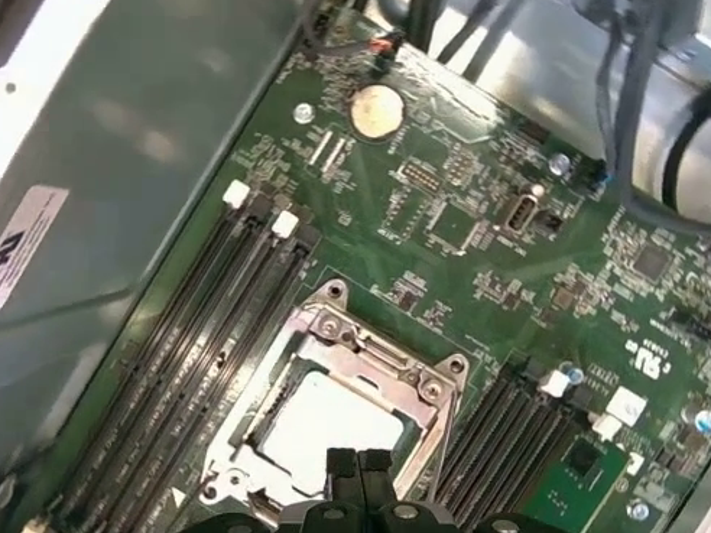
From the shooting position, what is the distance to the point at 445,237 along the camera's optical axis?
22.5 cm

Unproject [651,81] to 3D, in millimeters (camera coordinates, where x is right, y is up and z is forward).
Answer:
(122, 76, 240)

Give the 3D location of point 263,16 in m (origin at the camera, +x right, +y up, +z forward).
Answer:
(-0.028, 0.076, 0.172)

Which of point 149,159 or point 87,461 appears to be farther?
point 87,461

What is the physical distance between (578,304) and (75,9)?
207 millimetres

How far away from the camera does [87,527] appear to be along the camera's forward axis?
21.6cm

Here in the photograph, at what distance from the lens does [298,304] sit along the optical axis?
223 mm

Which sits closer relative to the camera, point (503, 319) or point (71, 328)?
point (71, 328)

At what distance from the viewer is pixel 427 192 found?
8.81 inches

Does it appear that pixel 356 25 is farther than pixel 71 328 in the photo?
Yes

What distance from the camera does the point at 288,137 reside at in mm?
219

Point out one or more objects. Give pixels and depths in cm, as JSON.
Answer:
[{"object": "green board", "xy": [470, 247], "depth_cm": 22.6}]

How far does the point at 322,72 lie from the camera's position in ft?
0.719

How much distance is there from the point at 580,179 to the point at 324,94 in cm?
10.5

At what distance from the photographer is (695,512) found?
231 mm

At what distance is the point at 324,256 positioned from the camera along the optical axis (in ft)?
0.730

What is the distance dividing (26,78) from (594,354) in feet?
0.717

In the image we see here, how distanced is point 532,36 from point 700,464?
0.185m
